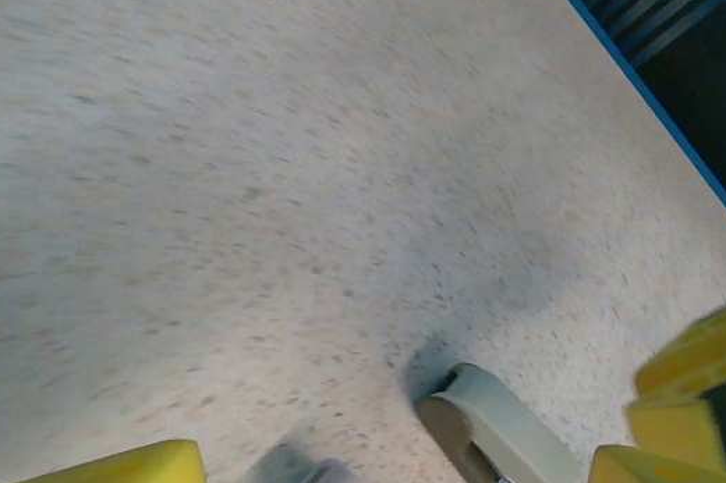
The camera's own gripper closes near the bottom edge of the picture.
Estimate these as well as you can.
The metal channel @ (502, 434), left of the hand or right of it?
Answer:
Right
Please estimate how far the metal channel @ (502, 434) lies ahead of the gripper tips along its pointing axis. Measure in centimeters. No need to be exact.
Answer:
10 cm
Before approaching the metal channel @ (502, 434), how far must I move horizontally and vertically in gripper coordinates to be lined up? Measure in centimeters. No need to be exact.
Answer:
4 cm to the right and 8 cm down
